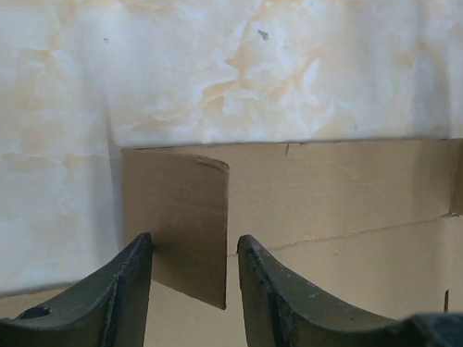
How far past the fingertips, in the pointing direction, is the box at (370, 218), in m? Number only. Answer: 0.064
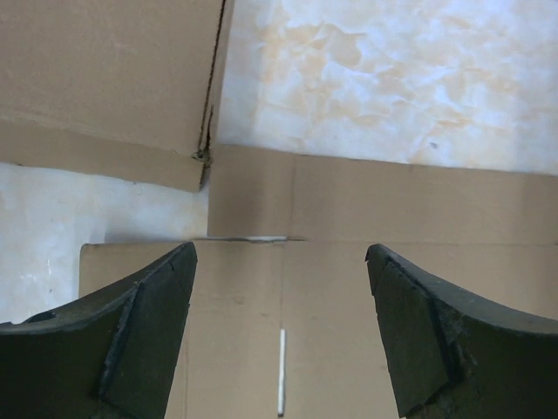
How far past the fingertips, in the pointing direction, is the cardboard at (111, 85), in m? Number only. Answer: 0.057
